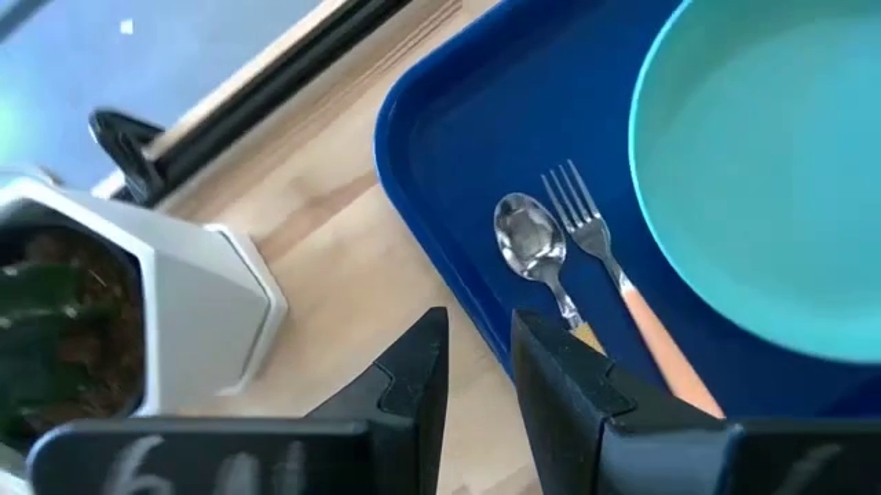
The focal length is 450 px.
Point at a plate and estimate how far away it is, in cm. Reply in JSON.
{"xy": [757, 103], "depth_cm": 28.4}
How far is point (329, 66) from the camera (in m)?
0.335
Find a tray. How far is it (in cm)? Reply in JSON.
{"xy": [510, 105], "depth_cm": 31.2}
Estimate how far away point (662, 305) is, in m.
0.295
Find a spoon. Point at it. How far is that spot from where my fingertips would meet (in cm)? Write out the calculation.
Where the fingertips would meet: at (484, 329), depth ≈ 11.0 cm
Spoon: at (530, 239), depth ≈ 30.3 cm
Forward = object depth − fingertip depth = 30.3 − 11.0 = 19.3 cm
Right of the fingertips ≈ 4.9 cm
Down from the fingertips ≈ -2.7 cm
Distance = √(forward² + right² + down²) = √(19.3² + 4.9² + (-2.7)²) = 20.1 cm
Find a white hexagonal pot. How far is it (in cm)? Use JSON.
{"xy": [215, 304], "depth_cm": 24.6}
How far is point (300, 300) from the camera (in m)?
0.333
